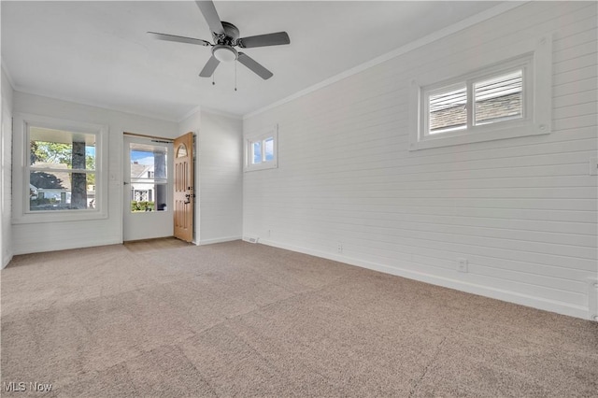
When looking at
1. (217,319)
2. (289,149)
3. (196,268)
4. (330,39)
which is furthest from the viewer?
(289,149)

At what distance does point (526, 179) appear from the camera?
2.28 meters

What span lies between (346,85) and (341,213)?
1.85 metres

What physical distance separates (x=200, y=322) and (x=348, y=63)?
11.3 ft

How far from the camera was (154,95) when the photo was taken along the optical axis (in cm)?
447

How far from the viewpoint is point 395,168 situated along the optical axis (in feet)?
10.3

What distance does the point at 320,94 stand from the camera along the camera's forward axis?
4.05 metres

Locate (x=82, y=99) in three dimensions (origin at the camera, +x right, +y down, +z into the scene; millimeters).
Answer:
(-3905, -1797, 4613)

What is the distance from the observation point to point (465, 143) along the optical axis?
2596 millimetres

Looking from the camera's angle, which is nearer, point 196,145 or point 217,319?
point 217,319

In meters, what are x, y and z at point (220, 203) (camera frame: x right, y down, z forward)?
(-1.64, 0.09, 5.32)

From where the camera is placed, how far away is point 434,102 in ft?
9.51

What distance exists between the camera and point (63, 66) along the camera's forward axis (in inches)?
136

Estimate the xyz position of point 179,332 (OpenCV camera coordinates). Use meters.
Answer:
(-0.86, 0.96, 1.85)

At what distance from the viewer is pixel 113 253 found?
14.0ft

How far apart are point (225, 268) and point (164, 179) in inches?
136

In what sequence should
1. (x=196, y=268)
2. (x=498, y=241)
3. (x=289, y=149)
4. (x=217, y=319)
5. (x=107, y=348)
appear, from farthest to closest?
(x=289, y=149), (x=196, y=268), (x=498, y=241), (x=217, y=319), (x=107, y=348)

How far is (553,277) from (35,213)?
694 centimetres

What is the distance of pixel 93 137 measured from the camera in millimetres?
4891

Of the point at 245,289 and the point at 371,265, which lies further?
the point at 371,265

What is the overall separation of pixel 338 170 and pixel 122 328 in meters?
3.02

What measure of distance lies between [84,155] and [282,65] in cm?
418

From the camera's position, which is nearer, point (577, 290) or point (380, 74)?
point (577, 290)
